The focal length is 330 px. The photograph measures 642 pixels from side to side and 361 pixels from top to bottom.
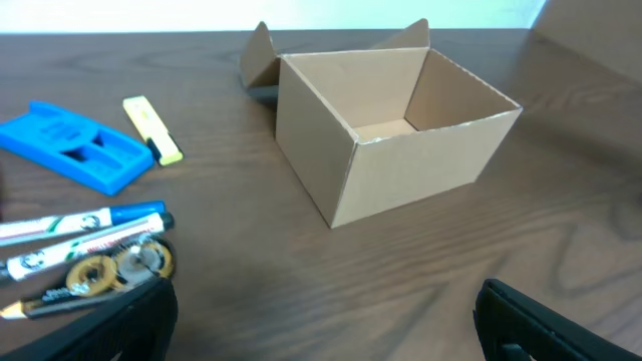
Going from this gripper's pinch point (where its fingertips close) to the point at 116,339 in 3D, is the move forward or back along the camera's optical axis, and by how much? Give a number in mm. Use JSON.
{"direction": "back", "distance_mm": 24}

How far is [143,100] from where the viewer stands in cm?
35.9

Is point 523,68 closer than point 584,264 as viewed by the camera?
No

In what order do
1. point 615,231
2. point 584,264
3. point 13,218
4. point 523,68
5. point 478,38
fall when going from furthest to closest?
point 478,38, point 523,68, point 615,231, point 584,264, point 13,218

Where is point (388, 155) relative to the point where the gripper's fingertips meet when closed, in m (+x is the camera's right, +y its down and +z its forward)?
(0.050, -0.053, 0.152)

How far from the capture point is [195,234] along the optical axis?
266 mm

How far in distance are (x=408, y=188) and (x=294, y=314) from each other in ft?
0.500

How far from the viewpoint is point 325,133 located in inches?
10.13

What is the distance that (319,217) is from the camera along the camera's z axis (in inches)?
11.80

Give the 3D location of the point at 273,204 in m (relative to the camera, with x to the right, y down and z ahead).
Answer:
(-0.046, 0.022, 0.302)

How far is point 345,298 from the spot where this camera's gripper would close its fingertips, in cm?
16.2

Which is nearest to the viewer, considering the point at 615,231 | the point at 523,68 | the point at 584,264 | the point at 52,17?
the point at 584,264

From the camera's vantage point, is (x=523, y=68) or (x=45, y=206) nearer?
(x=45, y=206)

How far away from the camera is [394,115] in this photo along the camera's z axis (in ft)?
1.423

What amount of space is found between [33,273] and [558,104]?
73.2cm

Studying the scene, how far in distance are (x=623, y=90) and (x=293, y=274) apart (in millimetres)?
816

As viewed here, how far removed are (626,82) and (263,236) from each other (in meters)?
0.884

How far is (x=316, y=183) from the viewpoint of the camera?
0.293 meters

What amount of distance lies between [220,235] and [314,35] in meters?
0.474

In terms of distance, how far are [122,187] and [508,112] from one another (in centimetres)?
35.1

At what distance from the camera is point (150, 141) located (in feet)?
1.028

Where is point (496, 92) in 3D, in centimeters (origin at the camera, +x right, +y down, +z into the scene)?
(17.0, -8.7, 31.9)

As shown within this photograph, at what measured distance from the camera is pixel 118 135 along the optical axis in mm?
298

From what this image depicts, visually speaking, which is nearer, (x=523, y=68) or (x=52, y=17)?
(x=52, y=17)

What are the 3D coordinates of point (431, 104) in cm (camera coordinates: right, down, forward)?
(13.2, -9.3, 39.6)

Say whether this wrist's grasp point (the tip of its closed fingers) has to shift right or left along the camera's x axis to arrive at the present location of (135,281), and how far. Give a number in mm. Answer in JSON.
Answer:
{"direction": "left", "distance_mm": 127}

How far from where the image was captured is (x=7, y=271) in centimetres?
20.8
